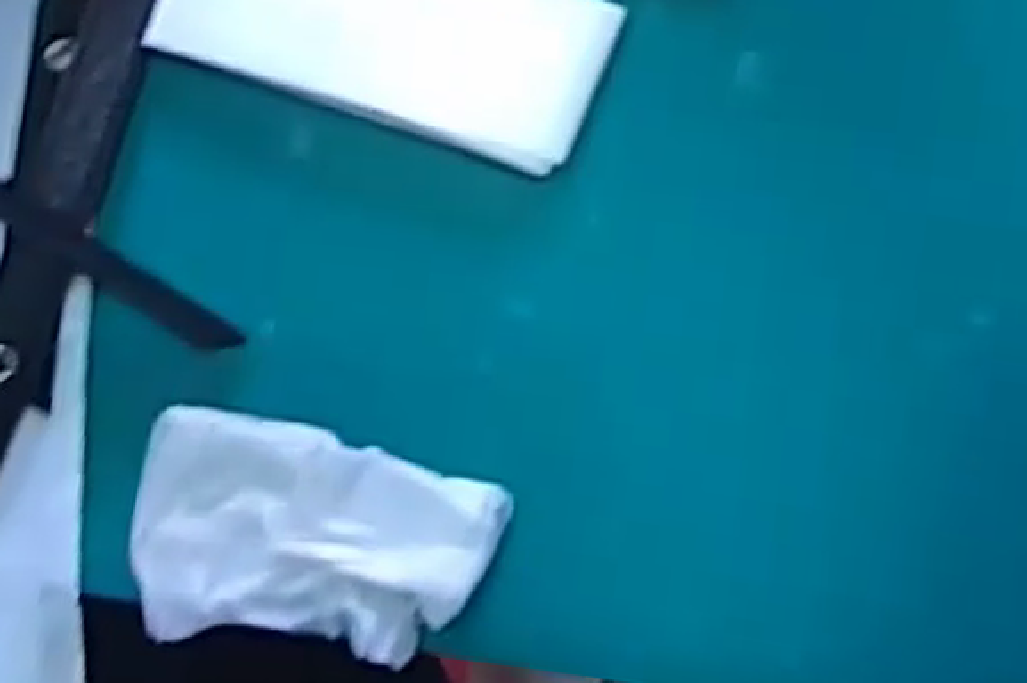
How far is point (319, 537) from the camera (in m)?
0.383
